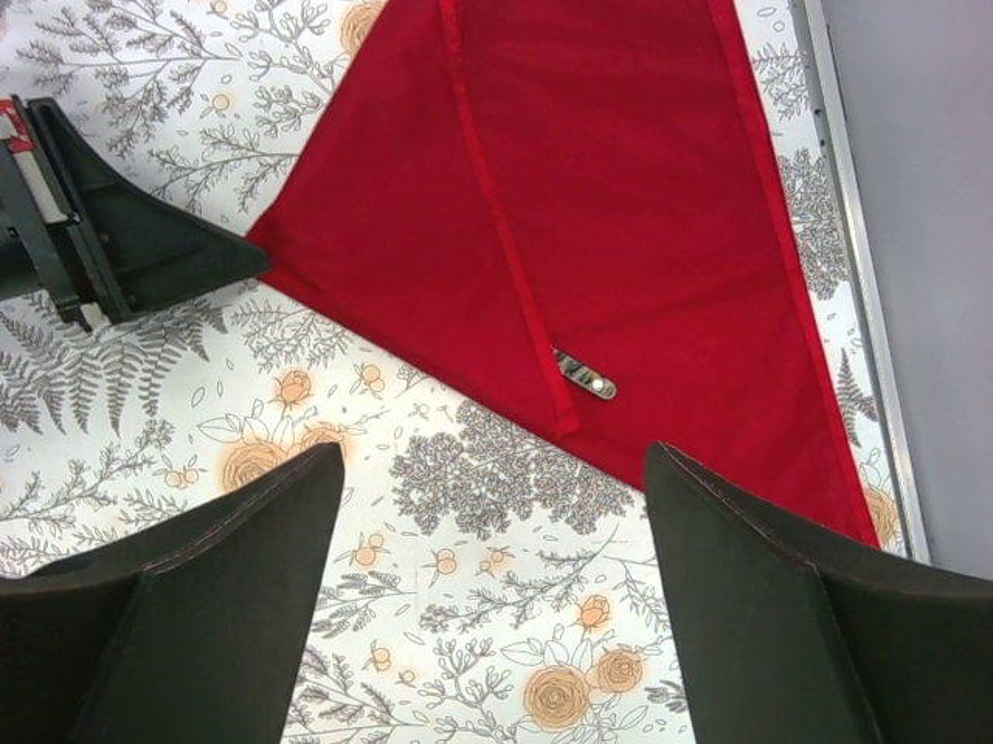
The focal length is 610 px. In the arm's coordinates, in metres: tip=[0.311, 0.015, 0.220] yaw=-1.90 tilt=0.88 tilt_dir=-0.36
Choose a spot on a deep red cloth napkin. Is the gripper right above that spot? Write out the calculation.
Deep red cloth napkin: pixel (529, 177)
Going straight down, the gripper lands at: (483, 413)
Offset right in the image ≈ 0.027 m
Offset up in the image ≈ 0.138 m
Image right, in the arm's axes = (cos(yaw), sin(yaw)) = (cos(-1.90), sin(-1.90)) = (-0.323, -0.946)
Image up, in the arm's axes = (-sin(yaw), cos(yaw)) = (0.946, -0.323)
Move = offset right × image right + offset up × image up = 0.027 × (-0.323, -0.946) + 0.138 × (0.946, -0.323) = (0.122, -0.070) m
Goal = tip + move = (0.311, 0.015) + (0.122, -0.070) = (0.433, -0.055) m
Distance to move = √(0.122² + (-0.070)²) = 0.141 m
Lined up (within 0.02 m)? 0.141 ≥ 0.02, so no
